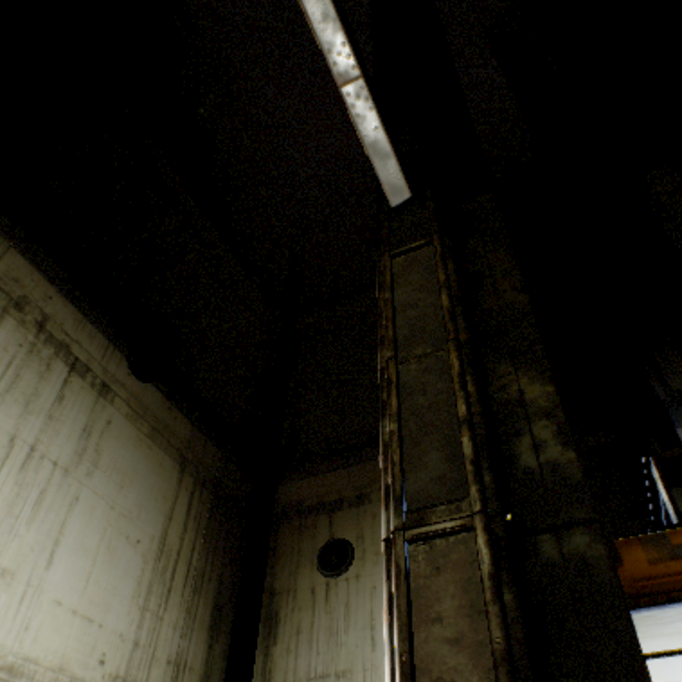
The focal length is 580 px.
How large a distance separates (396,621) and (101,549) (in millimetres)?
7251

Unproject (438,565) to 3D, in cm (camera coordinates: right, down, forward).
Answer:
(55, 128, 315)

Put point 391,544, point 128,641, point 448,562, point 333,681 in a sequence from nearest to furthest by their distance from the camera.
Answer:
point 448,562 < point 391,544 < point 128,641 < point 333,681

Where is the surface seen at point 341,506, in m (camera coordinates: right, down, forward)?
(0.01, 3.60, 12.16)

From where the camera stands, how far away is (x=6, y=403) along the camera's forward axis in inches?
322

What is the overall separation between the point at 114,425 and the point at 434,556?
26.5 ft

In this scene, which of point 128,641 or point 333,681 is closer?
point 128,641

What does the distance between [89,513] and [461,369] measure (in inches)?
280

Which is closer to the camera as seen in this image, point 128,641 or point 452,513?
point 452,513

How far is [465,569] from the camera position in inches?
121

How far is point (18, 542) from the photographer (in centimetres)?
759

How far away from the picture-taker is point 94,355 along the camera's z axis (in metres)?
10.1

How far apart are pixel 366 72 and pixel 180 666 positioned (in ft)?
30.6

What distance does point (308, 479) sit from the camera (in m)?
13.1

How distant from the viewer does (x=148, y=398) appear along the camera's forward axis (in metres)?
11.0

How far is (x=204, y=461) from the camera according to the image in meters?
11.9

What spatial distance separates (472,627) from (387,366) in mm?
2081

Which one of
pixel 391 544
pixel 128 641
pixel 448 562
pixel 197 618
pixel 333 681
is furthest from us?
pixel 197 618

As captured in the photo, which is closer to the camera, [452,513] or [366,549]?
[452,513]

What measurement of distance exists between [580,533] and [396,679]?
4.42 ft

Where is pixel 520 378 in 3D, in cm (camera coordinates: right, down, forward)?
(135, 29, 425)

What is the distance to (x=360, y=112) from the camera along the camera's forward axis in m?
5.53

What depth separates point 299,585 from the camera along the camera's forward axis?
11201mm
